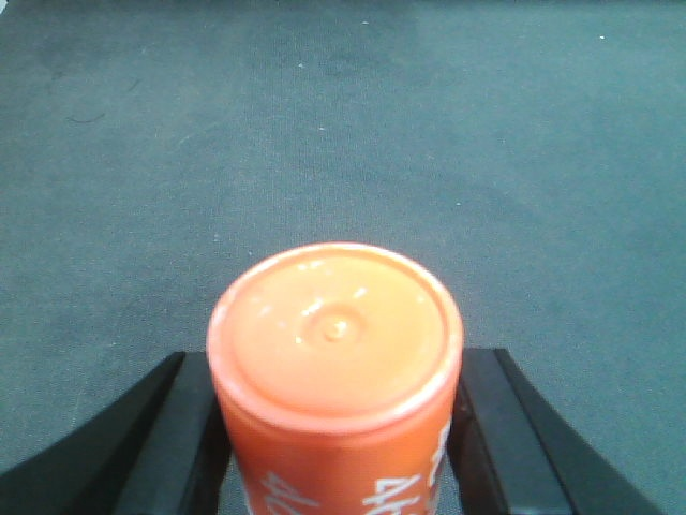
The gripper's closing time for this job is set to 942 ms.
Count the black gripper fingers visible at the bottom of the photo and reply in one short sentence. There are two black gripper fingers.
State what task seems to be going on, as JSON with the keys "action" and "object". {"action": "grasping or holding between the gripper fingers", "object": "orange cylindrical item with white lettering"}
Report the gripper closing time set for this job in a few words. 942 ms
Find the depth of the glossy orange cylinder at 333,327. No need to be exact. 4 in
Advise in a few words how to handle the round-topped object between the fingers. Grip its sides evenly and gently.
